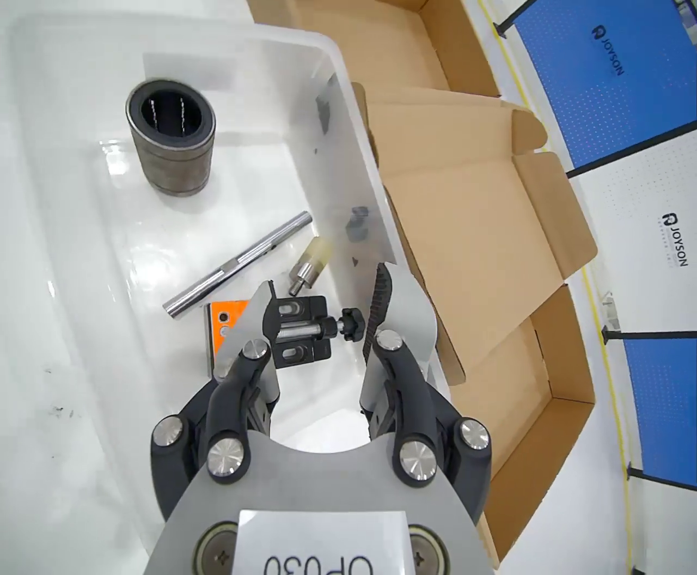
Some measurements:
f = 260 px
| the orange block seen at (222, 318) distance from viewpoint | 19.6 cm |
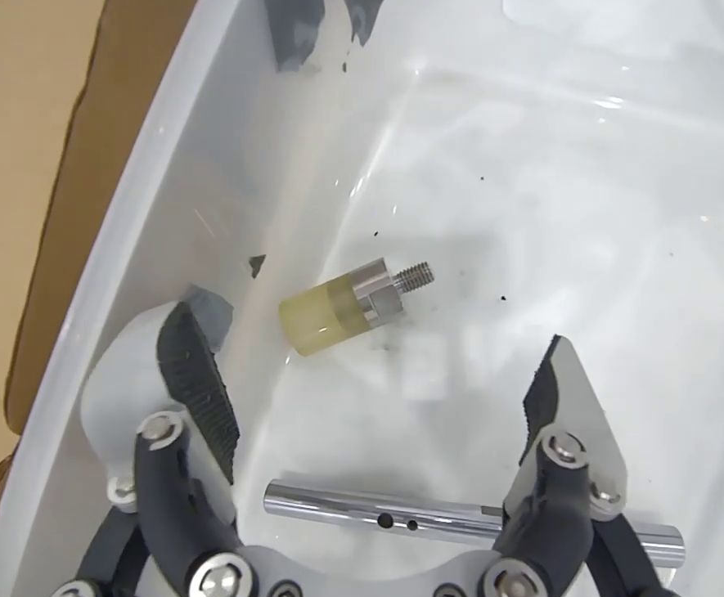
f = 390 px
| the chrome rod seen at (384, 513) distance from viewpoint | 14.7 cm |
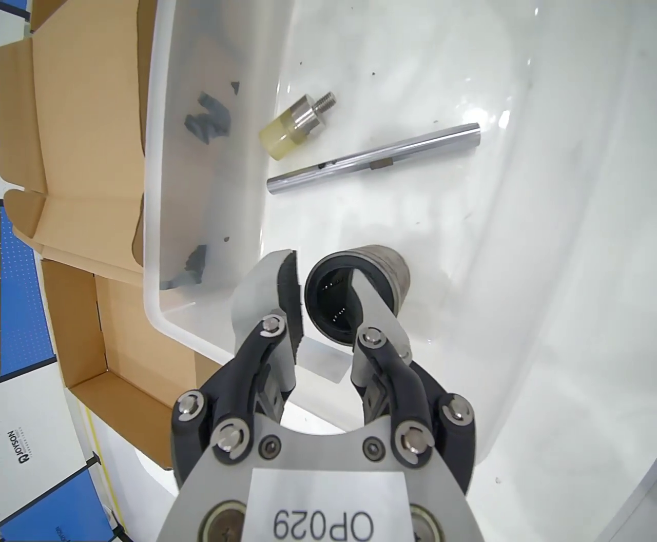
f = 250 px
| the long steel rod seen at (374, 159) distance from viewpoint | 16.9 cm |
